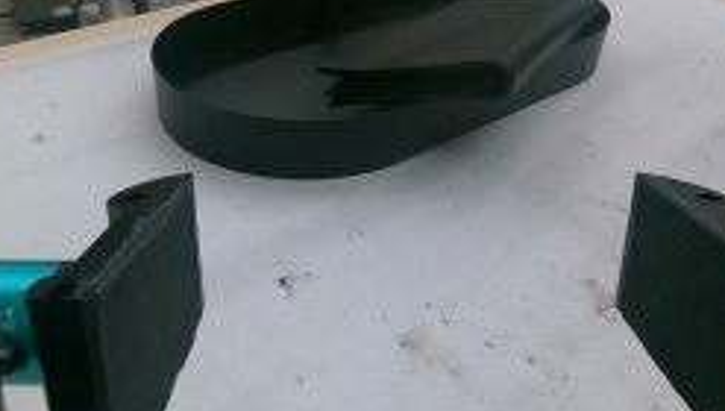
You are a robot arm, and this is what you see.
If I'm looking through this camera, how far away is point (597, 209)?
A: 28 cm
B: 16 cm

A

If I'm looking through this camera, how far away is point (353, 227)?
A: 26 cm
B: 15 cm

A

If I'm looking through this camera, how far away is point (611, 89)?
A: 21 cm
B: 38 cm
C: 120 cm
D: 68 cm

B

